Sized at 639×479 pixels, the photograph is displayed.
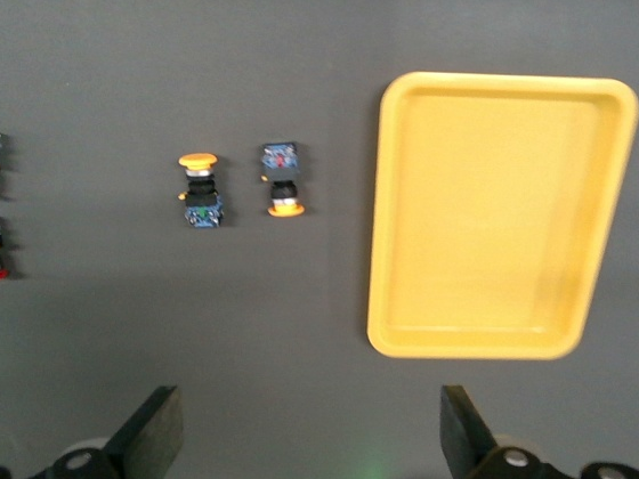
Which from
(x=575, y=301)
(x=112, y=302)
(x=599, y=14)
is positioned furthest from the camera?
(x=112, y=302)

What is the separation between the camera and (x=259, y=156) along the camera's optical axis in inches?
19.62

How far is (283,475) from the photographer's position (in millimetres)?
655

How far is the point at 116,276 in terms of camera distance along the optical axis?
21.71 inches

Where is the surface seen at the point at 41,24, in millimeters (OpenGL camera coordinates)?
(-283, 219, -457)

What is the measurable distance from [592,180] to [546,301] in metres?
0.159

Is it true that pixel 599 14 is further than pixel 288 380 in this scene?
No

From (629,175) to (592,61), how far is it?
5.44 inches

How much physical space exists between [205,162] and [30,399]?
438mm

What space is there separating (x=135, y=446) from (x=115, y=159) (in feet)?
1.474

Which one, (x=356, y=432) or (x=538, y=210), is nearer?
(x=538, y=210)

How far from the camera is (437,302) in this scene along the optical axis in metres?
0.552

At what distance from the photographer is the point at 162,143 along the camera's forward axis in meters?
0.496

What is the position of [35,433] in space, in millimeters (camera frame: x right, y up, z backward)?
(-407, -280, -636)

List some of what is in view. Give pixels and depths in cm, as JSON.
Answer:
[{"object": "tray", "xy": [488, 346], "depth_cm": 55.1}]

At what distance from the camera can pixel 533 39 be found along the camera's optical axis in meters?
0.448

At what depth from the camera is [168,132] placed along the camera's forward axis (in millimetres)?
492

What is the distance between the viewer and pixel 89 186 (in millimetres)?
514
